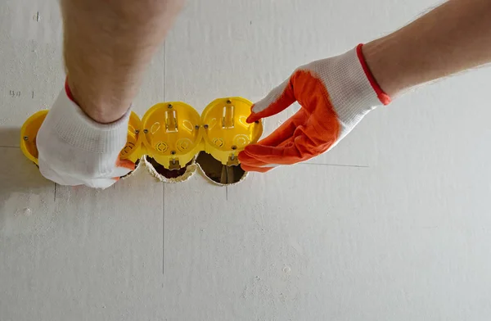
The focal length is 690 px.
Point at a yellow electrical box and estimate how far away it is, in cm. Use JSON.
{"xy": [176, 133], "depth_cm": 79.4}
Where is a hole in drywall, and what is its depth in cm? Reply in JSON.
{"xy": [169, 173], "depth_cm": 86.2}
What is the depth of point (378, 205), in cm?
89.4
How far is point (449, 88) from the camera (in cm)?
95.2
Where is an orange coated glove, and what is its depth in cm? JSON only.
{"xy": [317, 113], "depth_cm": 72.3}
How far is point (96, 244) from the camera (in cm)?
81.9
